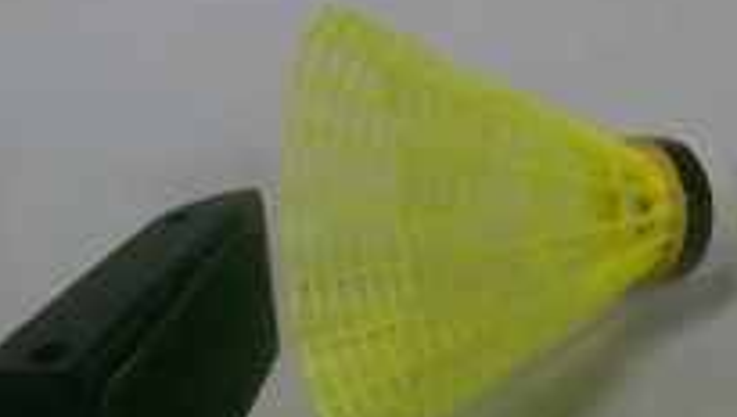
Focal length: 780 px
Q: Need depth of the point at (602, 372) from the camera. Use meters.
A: Seen from the camera, the point at (602, 372) lies at a depth of 0.134 m.
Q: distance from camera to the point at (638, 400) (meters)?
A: From the viewpoint of this photo, the point at (638, 400) is 0.130 m away.
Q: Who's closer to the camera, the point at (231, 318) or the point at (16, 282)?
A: Weighing the point at (231, 318) against the point at (16, 282) for camera distance, the nearer is the point at (231, 318).
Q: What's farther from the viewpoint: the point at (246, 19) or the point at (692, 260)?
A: Of the point at (246, 19) and the point at (692, 260), the camera is farther from the point at (246, 19).
